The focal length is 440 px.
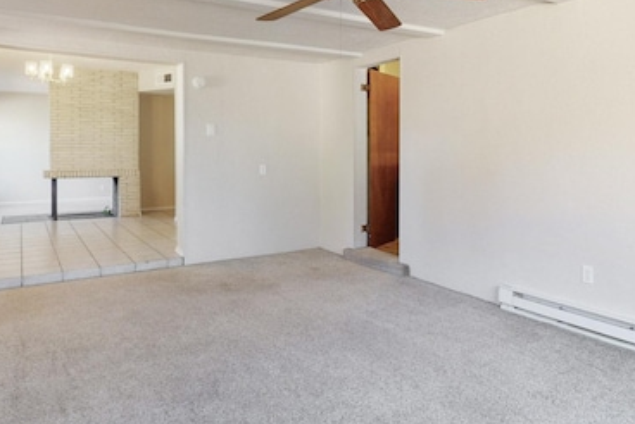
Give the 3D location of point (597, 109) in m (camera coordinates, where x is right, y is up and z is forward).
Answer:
(1.89, 0.75, 3.40)

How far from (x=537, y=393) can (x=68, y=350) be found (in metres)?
2.74

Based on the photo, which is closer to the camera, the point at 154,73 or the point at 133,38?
the point at 133,38

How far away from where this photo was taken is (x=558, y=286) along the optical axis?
12.4 feet

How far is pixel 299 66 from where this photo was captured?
5488 millimetres

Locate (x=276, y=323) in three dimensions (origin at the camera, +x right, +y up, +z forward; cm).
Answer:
(-34, -81, 347)

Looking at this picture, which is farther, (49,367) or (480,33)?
(480,33)

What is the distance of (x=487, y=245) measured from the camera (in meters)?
4.19

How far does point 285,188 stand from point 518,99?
2763 millimetres

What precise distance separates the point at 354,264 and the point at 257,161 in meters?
1.62

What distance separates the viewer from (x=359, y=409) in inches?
96.8

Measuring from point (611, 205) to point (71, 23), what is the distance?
4.29 m

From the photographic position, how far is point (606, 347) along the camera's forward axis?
3.44 m

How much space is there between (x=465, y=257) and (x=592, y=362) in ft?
4.36

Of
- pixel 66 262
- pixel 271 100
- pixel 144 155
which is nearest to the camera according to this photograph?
pixel 66 262

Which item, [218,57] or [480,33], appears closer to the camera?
[480,33]

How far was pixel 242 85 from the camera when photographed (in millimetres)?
5045

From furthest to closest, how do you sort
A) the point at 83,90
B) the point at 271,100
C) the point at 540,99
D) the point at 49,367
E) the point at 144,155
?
the point at 144,155
the point at 83,90
the point at 271,100
the point at 540,99
the point at 49,367

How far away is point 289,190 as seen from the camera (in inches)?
222

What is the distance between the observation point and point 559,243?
372 cm

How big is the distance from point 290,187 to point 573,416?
12.1 ft

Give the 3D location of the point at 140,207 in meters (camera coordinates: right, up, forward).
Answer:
(-3.27, 0.09, 7.75)

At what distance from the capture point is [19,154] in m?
7.66
